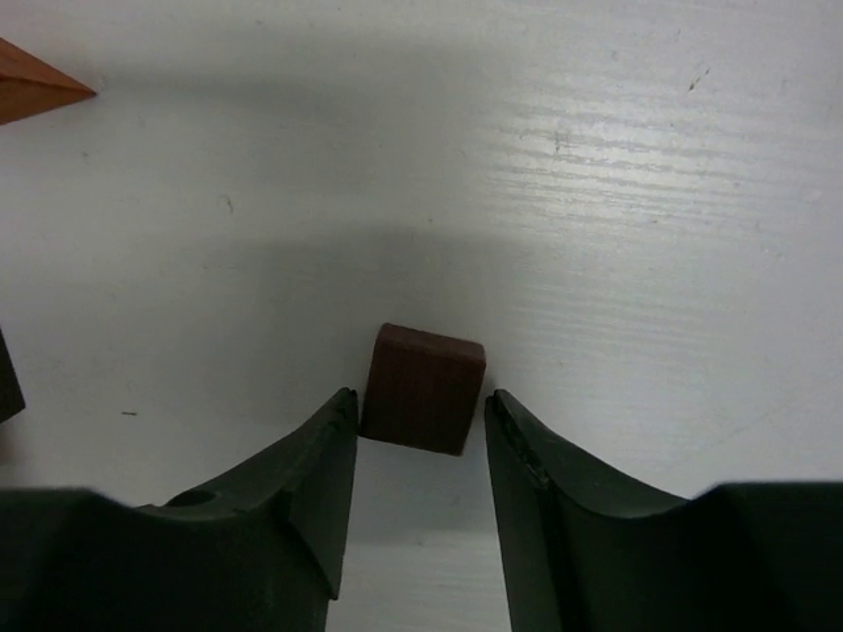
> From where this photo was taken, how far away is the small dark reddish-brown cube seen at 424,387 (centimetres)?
That's 13.9cm.
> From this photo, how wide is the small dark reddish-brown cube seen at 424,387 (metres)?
My estimate is 0.030m.
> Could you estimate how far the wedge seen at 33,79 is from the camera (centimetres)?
Around 11.4cm.
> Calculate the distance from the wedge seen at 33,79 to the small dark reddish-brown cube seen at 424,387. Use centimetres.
My estimate is 11.5cm.
